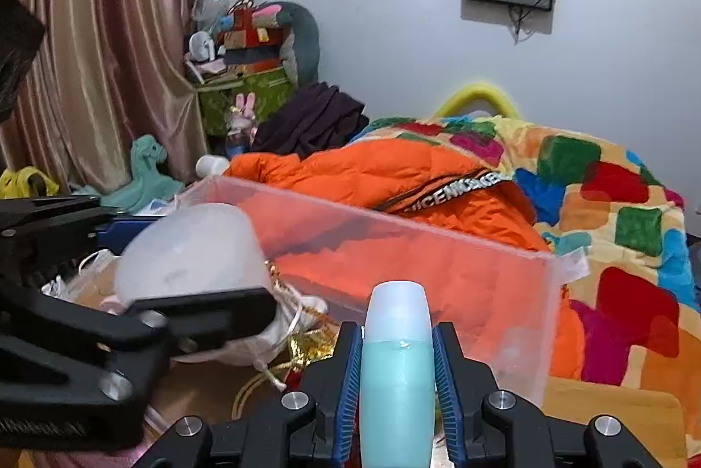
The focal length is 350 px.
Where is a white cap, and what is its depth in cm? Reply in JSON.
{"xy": [397, 313], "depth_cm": 12.1}
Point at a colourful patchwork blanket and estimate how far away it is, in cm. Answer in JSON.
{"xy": [626, 222], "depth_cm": 53.6}
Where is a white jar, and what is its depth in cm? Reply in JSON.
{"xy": [194, 250], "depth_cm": 12.1}
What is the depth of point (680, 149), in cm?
122.8
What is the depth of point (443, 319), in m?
0.21
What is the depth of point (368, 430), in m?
0.10
